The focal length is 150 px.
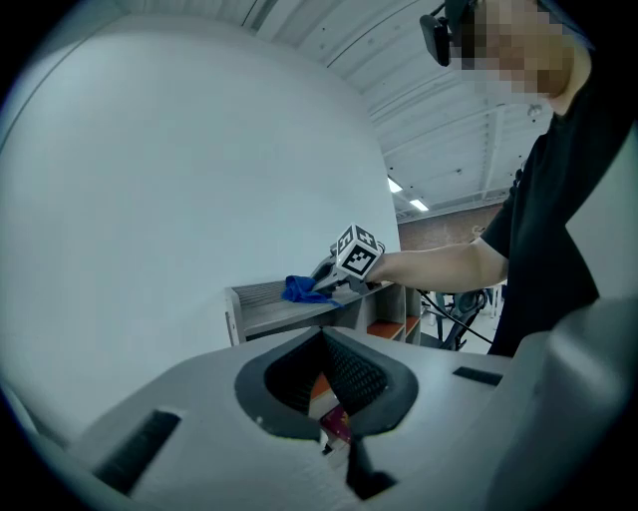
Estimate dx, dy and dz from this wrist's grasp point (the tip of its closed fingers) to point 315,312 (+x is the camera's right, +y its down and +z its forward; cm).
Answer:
(-1.5, 6.5, 17.1)

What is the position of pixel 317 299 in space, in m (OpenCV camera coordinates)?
(-0.004, 0.110, 0.335)

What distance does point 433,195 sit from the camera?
3.21m

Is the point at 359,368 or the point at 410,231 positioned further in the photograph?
the point at 410,231

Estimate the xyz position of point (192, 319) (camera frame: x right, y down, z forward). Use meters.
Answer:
(-0.264, 0.142, 0.244)

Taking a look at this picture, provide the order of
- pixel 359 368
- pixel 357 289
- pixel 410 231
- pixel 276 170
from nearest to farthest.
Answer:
pixel 359 368
pixel 357 289
pixel 276 170
pixel 410 231

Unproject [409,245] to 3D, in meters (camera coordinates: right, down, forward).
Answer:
(3.036, -0.233, 4.653)

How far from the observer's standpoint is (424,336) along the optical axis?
120.7cm

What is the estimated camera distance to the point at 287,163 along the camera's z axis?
1.433 ft

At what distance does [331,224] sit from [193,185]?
42.4 cm

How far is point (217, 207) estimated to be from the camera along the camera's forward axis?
0.997 ft

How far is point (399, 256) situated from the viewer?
0.30 meters

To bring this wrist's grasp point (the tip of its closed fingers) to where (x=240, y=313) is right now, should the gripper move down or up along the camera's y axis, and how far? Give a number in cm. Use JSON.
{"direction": "down", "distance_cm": 3.6}

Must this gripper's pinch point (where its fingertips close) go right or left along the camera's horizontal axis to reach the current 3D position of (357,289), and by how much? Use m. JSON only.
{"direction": "right", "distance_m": 0.081}

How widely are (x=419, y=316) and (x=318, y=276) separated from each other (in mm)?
736

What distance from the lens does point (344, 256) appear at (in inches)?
10.92

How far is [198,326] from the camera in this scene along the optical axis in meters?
0.25

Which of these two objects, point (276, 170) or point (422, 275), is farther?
point (276, 170)

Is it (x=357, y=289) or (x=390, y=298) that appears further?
(x=390, y=298)

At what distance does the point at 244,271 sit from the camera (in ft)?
1.08

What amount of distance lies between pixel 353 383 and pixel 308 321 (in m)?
0.36

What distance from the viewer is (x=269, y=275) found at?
36.8 cm

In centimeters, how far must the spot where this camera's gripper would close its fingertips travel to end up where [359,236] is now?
19.9

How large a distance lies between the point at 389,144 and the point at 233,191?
2.27m

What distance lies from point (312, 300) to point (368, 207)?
1.862 feet

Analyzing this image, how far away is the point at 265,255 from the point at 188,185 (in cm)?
24.9

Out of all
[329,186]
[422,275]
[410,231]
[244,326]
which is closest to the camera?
[244,326]
